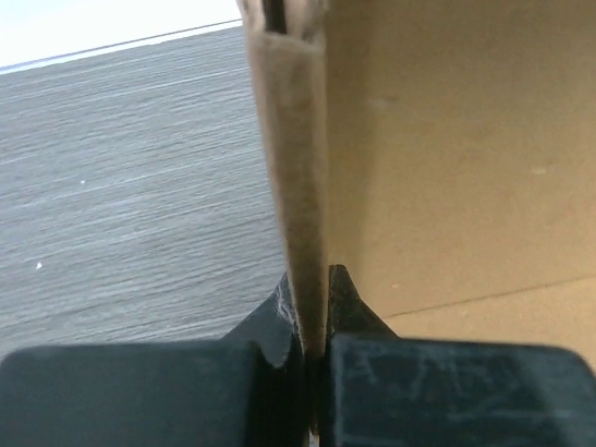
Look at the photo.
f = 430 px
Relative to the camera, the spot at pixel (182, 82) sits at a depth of 28.7 centimeters.
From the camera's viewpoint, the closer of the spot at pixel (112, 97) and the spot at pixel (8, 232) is the spot at pixel (8, 232).
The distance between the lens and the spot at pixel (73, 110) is 28.6 centimeters.
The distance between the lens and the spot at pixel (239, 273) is 22.4 centimeters.
